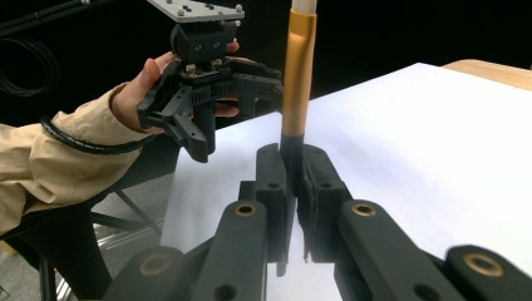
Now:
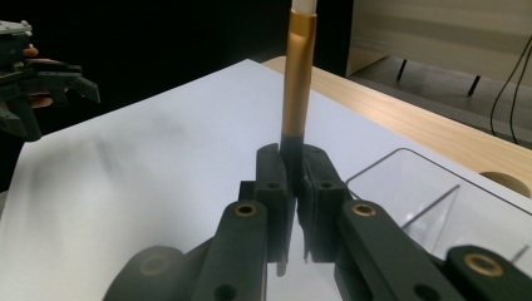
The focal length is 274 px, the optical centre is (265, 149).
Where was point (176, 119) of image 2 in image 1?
[340, 129]
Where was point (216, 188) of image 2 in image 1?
[433, 233]
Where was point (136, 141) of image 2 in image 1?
hidden
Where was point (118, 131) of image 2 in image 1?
[272, 136]
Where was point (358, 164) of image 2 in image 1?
out of view
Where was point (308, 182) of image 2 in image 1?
on the gripper
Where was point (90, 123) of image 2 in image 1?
[242, 126]
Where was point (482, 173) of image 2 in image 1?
out of view
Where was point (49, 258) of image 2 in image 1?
hidden
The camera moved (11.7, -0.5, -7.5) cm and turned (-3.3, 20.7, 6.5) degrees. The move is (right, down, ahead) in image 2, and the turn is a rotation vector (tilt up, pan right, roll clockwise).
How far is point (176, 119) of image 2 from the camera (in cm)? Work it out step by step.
In image 1: (340, 129)
Lens distortion: small
Without the rotation = (340, 129) rotated by (3.3, -20.7, -6.5) degrees = (236, 111)
Parallax in x = 236 - 176 = 60 px
Pixels from centre = 236 - 265 = -29 px
Depth = (focal length * move right - pixels from centre * move ahead) / parallax = (274 * 11.7 - (-29) * (-7.5)) / 60 = (3205.8 - 217.5) / 60 = 2988.3 / 60 = 49.8 cm
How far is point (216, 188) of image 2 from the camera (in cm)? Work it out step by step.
In image 1: (433, 233)
Lens distortion: small
Without the rotation = (433, 233) rotated by (3.3, -20.7, -6.5) degrees = (322, 194)
Parallax in x = 322 - 216 = 106 px
Pixels from centre = 322 - 265 = 57 px
Depth = (focal length * move right - pixels from centre * move ahead) / parallax = (274 * 11.7 - 57 * (-7.5)) / 106 = (3205.8 - (-427.5)) / 106 = 3633.3 / 106 = 34.3 cm
